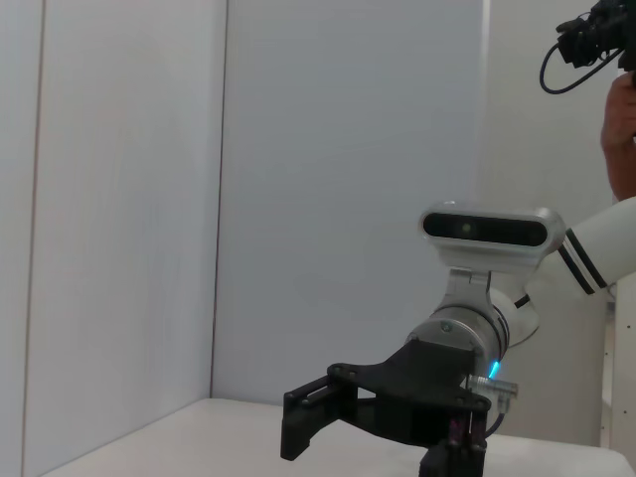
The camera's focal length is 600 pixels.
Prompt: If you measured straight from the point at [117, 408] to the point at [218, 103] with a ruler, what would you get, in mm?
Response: 485

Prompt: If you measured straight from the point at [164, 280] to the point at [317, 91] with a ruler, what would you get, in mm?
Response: 359

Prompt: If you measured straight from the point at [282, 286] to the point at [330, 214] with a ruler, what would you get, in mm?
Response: 132

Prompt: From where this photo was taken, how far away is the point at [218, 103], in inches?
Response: 37.6

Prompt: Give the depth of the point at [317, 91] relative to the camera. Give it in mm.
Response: 909

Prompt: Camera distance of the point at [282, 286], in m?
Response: 0.916

